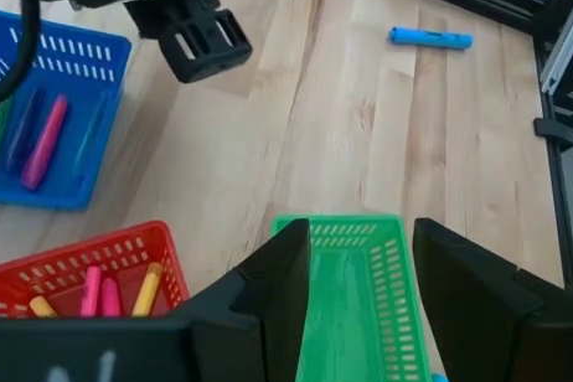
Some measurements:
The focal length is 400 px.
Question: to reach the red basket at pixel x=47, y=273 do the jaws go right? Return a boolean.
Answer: false

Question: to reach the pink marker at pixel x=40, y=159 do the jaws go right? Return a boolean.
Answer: false

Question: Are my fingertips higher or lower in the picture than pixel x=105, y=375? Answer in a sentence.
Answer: The fingertips are higher in the picture.

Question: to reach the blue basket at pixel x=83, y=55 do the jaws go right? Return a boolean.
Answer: false

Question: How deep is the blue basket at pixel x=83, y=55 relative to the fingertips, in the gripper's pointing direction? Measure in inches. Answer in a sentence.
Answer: The axial distance from the jaws to the blue basket at pixel x=83, y=55 is 10.3 in.

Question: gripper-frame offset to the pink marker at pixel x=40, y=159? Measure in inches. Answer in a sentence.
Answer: It's 9.6 in to the left, 1.8 in down and 8.1 in forward in the gripper's frame.

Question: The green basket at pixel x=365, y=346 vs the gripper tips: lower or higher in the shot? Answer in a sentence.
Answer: In the shot, the green basket at pixel x=365, y=346 appears lower than the gripper tips.

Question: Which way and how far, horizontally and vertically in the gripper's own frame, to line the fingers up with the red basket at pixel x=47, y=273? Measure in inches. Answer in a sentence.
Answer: It's 7.9 in to the left and 4.0 in down in the gripper's frame.

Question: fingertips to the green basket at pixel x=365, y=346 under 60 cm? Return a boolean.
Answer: true

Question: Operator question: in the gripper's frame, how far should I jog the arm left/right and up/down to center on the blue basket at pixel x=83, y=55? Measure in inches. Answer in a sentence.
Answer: It's 8.8 in to the left and 1.2 in up in the gripper's frame.

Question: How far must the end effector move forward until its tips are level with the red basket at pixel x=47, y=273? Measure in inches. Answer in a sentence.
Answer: Moving straight along its axis, the tool tip reaches the level of the red basket at pixel x=47, y=273 after 5.2 in.

